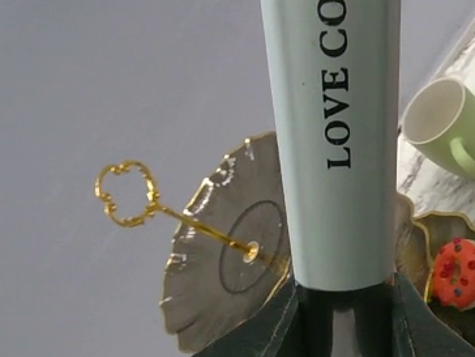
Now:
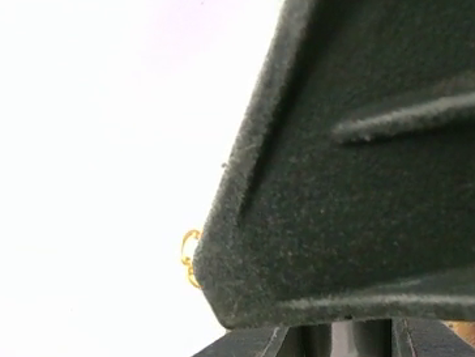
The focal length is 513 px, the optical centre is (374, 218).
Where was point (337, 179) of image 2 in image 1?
moved
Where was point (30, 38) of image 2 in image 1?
out of view
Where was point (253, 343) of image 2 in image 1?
on the gripper
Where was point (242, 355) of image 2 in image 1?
on the gripper
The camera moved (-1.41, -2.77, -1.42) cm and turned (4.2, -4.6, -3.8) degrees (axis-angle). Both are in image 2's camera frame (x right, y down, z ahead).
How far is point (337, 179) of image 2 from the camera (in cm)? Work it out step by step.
Match in image 1: it moved, so can't triangulate
Estimated depth ≈ 6.3 cm
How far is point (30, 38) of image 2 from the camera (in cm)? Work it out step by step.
Match in image 1: out of view, so can't triangulate
Estimated depth ≈ 51.2 cm
